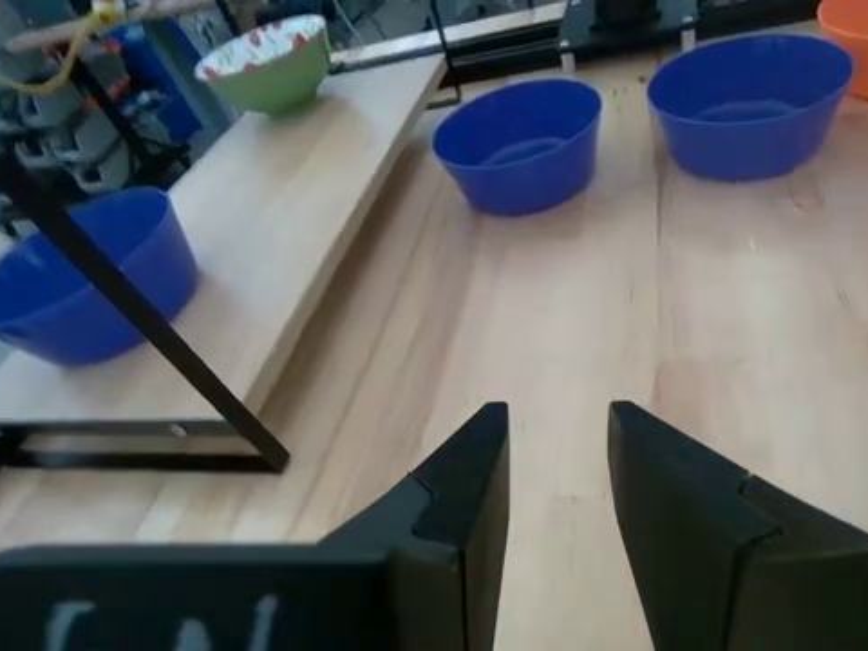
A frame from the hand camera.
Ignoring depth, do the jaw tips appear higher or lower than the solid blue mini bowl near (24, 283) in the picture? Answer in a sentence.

In the picture, the jaw tips appear lower than the solid blue mini bowl near (24, 283).

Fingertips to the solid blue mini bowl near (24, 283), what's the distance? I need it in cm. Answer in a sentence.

Distance is 38.6 centimeters.

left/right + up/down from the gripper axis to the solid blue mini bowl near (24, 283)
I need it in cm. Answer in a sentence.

The gripper should go 30.1 centimeters to the left and 3.5 centimeters down.

